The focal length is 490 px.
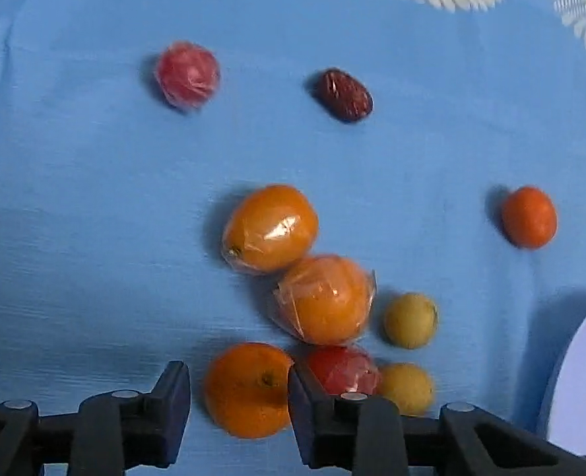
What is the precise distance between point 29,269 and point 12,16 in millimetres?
152

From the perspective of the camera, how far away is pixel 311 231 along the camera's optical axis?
21.4 cm

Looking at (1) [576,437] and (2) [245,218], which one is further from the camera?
(1) [576,437]

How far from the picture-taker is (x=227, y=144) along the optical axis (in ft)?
0.794

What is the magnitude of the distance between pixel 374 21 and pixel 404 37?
0.024m

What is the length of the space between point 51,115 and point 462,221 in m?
0.230

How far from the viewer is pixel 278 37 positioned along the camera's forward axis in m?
0.279

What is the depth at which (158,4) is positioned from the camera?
263 mm

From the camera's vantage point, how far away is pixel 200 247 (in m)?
0.217

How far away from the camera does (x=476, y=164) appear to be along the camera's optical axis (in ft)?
0.963

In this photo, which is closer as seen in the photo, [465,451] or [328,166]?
[465,451]

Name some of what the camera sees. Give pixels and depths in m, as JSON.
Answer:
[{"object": "bare orange", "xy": [245, 391], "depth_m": 0.167}, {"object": "wrapped red fruit", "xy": [344, 371], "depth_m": 0.195}, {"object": "small mandarin", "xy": [528, 217], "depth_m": 0.271}]

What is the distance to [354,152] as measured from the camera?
0.870 ft

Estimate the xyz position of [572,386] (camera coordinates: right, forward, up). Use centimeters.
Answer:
(17.2, 25.4, -8.7)

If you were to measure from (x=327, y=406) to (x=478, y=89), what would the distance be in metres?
0.284

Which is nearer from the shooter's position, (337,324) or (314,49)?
(337,324)

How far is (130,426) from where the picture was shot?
0.315 ft

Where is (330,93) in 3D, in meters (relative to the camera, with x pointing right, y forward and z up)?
(0.021, 0.259, 0.079)
